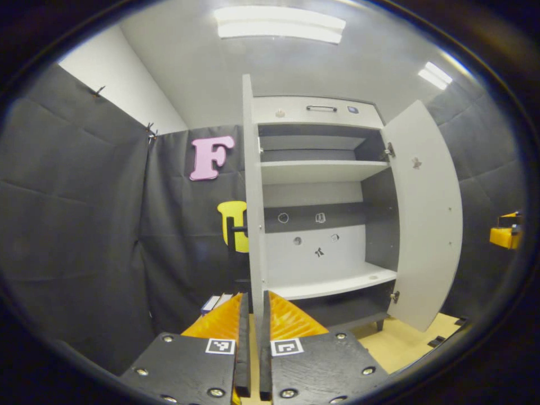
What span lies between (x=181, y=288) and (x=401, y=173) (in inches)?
51.36

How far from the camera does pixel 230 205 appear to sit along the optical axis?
0.975 m

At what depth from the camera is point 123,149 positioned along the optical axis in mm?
737

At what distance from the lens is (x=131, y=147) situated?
811 mm

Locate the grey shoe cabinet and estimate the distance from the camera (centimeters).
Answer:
[317,109], 55.5 centimeters

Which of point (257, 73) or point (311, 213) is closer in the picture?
point (311, 213)

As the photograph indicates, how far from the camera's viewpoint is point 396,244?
1.758 feet

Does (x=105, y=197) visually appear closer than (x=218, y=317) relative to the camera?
No

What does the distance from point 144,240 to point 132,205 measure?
24.5 centimetres

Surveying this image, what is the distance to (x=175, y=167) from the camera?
1.010 m

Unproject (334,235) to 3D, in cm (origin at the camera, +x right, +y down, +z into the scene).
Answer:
(29.9, 16.7, 77.5)

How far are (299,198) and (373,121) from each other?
502 mm

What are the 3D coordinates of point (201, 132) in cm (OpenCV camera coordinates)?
(-46.7, -55.7, 110.0)

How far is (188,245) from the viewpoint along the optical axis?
936mm

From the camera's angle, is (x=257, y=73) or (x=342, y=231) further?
(x=257, y=73)

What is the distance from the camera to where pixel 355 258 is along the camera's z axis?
2.463 ft

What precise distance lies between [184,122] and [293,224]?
9.115ft

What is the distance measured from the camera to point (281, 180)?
0.738 m
